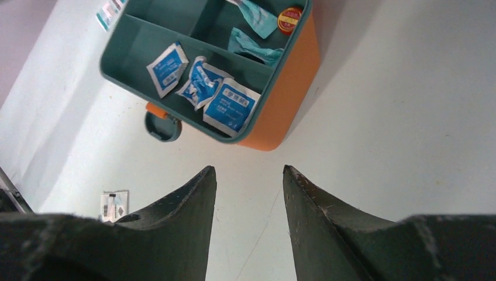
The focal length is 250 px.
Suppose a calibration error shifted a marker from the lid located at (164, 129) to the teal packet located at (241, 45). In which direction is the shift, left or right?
Right
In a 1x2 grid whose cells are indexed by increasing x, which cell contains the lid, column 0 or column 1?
Column 0
